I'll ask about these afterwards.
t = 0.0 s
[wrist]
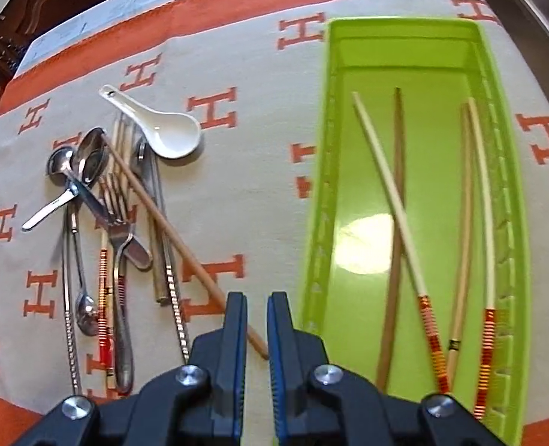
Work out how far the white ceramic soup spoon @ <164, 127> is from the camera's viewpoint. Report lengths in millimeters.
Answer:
296mm
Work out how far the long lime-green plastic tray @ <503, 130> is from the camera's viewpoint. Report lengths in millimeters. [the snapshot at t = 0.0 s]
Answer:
183mm
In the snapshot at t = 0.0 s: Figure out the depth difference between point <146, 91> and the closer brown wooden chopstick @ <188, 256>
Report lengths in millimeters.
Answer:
84mm
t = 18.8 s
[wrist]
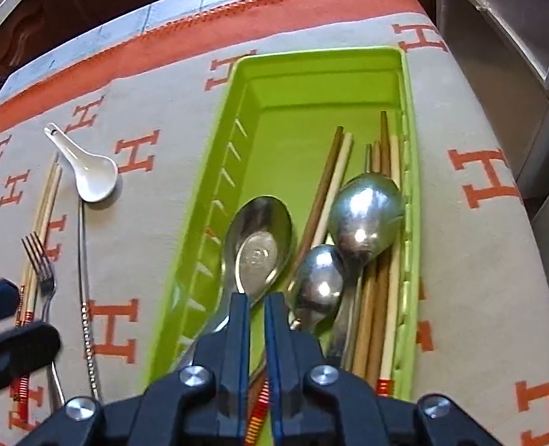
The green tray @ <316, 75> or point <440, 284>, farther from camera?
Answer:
the green tray @ <316, 75>
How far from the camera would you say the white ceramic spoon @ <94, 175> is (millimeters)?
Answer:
289mm
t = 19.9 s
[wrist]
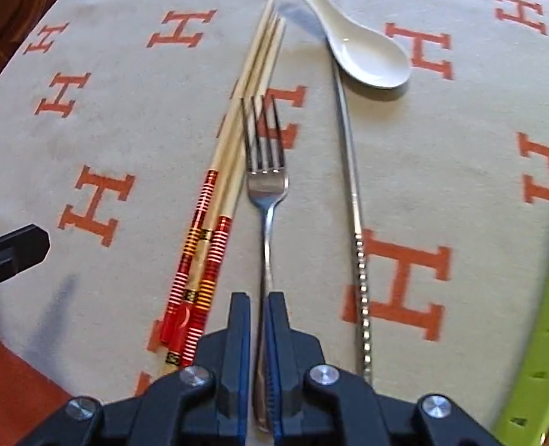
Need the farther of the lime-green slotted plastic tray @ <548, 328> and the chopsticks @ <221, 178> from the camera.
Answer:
the chopsticks
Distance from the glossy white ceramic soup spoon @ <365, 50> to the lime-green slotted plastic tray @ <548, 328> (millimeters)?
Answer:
183mm
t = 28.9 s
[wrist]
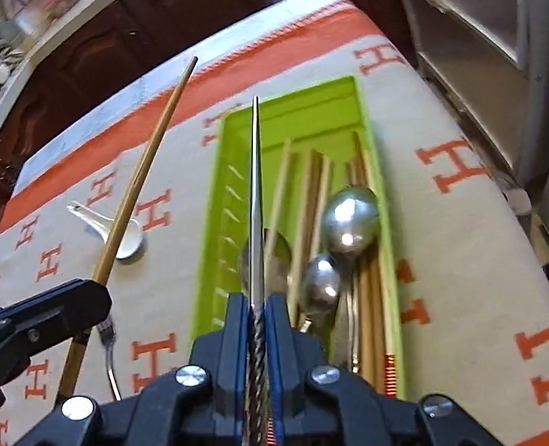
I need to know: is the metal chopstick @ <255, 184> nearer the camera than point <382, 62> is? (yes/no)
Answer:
yes
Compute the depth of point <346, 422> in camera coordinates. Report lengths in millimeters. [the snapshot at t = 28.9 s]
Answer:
66mm
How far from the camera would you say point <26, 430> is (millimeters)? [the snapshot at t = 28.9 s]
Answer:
272mm
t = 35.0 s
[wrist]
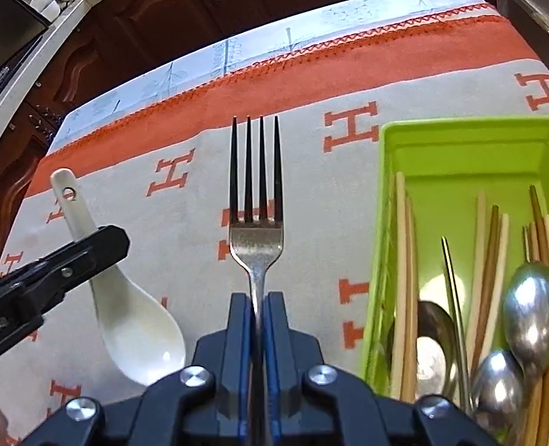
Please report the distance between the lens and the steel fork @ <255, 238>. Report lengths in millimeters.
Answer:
140mm
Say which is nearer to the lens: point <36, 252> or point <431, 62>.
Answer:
point <431, 62>
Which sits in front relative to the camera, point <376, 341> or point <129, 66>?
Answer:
point <376, 341>
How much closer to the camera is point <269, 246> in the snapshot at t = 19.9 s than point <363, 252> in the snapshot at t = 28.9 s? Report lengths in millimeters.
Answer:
48mm
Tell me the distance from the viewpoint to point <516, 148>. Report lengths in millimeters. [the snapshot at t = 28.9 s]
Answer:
673mm
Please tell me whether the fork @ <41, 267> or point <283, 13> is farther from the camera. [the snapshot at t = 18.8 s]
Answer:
point <283, 13>
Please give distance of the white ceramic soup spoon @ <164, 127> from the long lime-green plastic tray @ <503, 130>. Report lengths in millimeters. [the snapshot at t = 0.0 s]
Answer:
259mm
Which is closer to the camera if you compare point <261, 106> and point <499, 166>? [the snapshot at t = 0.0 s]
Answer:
point <499, 166>
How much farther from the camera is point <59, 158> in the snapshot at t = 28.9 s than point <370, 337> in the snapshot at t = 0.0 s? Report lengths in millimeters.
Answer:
340mm
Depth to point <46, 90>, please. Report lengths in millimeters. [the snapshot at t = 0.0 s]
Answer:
400mm
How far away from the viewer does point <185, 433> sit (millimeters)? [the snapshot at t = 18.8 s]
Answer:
67mm
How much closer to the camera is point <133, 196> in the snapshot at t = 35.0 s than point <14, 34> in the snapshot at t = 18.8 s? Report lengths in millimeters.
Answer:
309mm
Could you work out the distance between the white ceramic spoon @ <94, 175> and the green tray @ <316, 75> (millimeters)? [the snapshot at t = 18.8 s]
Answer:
202mm
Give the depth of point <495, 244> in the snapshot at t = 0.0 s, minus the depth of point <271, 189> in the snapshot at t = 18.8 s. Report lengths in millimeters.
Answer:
-47mm
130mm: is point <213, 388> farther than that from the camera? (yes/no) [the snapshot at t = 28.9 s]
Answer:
no
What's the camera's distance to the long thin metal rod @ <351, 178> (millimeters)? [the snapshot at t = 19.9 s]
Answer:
178mm
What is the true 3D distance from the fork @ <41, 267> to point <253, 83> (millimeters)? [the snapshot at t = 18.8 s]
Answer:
230mm
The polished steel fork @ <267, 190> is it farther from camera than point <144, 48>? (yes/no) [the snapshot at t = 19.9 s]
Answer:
no
